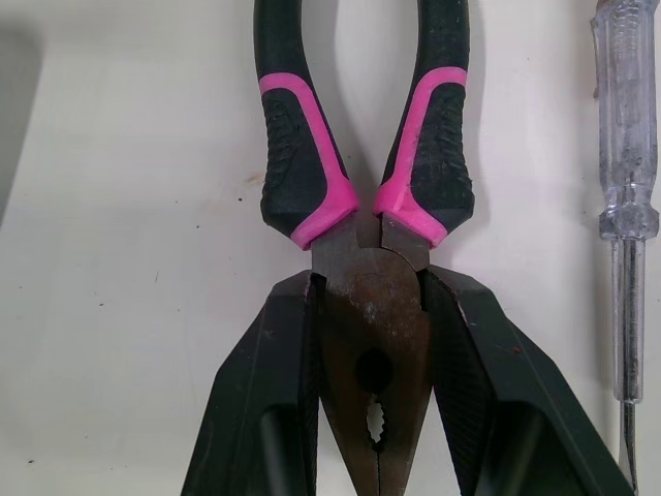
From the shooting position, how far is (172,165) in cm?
11.1

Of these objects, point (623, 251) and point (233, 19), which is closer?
point (623, 251)

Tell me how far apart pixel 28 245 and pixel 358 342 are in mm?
93

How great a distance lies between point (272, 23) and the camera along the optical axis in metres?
0.104

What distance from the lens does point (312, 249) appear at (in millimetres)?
92

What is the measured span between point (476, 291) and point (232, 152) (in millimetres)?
73

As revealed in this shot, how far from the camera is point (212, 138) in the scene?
0.368ft

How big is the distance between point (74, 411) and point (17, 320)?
0.095ft

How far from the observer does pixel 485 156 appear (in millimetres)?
106

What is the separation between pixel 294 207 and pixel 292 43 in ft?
0.147

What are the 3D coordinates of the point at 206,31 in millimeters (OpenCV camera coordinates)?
(-37, -63, 118)

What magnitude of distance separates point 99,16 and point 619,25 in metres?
0.145

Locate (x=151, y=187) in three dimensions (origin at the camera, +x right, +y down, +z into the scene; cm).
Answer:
(-4.9, -1.6, 11.1)

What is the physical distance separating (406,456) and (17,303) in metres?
0.106

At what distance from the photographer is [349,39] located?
0.369 feet

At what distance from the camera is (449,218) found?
0.305 ft

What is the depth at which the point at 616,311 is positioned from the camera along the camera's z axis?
9.7 cm

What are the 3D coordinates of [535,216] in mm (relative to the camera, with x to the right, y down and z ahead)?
(53, -8, 104)

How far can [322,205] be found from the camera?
0.293 feet
